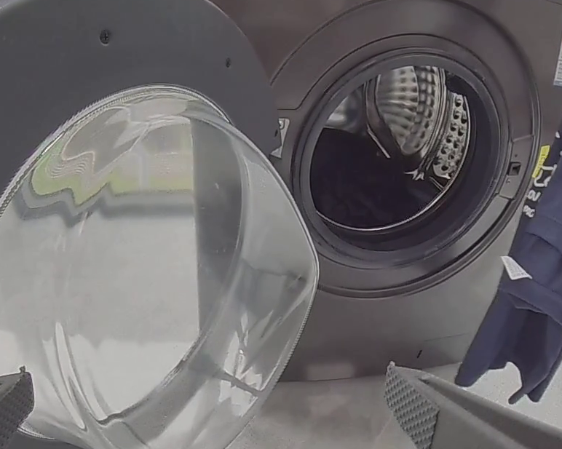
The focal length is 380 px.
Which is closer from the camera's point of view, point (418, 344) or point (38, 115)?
point (38, 115)

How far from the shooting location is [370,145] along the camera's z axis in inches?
31.29

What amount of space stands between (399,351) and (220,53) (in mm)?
652

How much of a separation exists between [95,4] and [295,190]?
37.3 cm

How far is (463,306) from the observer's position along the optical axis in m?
0.695

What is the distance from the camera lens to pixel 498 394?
0.748 m

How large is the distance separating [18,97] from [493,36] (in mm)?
538

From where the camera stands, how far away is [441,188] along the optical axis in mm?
669

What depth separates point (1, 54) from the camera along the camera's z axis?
0.132 m

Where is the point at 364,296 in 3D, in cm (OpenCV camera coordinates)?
(13.9, 11.9, 63.4)

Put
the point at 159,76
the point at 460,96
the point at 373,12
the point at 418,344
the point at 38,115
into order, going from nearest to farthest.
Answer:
the point at 38,115, the point at 159,76, the point at 373,12, the point at 460,96, the point at 418,344

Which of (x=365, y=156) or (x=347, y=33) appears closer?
(x=347, y=33)

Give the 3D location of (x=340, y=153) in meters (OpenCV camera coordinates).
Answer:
(0.125, -0.145, 0.788)

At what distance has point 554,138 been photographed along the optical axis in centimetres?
53.7

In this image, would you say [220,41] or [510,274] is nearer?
[220,41]

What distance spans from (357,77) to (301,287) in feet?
0.853

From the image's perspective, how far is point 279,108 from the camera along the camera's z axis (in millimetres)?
456

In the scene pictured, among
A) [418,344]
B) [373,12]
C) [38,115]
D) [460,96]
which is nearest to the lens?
[38,115]

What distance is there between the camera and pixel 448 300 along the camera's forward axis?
677 mm

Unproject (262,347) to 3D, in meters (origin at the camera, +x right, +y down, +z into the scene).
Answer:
(-0.015, 0.115, 0.351)

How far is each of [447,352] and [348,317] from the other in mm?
281

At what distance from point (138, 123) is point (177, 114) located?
3.2 centimetres

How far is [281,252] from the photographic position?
0.348m
